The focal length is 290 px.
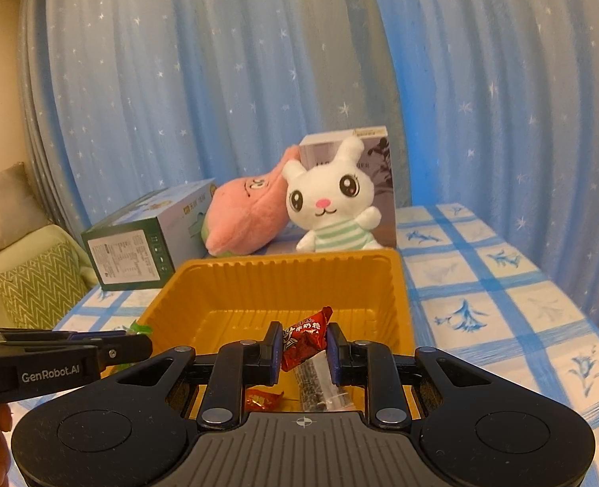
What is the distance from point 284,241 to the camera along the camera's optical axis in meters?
0.551

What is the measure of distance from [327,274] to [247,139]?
0.513 meters

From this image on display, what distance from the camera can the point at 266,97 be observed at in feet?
2.188

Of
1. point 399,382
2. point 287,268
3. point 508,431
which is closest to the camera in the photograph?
point 508,431

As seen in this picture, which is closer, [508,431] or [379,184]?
[508,431]

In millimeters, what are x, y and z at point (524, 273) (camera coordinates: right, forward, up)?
(314, 327, -37)

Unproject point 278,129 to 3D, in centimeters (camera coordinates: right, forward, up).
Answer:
(-5.3, 70.2, 28.2)

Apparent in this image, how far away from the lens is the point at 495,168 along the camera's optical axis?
528mm

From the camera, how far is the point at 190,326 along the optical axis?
0.341 meters

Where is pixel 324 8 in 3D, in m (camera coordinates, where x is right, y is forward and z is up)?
(0.047, 0.453, 0.468)

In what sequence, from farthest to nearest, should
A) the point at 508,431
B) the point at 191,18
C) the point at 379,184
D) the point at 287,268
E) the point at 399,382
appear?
1. the point at 191,18
2. the point at 379,184
3. the point at 287,268
4. the point at 399,382
5. the point at 508,431

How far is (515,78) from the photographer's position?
1.393ft

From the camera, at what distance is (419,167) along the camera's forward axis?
61.9 cm

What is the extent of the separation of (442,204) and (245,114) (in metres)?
0.512

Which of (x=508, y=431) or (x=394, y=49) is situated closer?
(x=508, y=431)

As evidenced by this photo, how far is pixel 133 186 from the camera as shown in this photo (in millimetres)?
932

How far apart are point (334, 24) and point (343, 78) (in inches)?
4.71

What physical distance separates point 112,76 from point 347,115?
32.40 inches

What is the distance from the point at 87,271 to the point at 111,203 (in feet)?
1.086

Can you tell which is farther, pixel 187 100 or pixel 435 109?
pixel 187 100

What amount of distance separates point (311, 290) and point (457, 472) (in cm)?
30.6

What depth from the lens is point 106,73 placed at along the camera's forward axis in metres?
0.749

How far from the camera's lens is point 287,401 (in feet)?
0.796
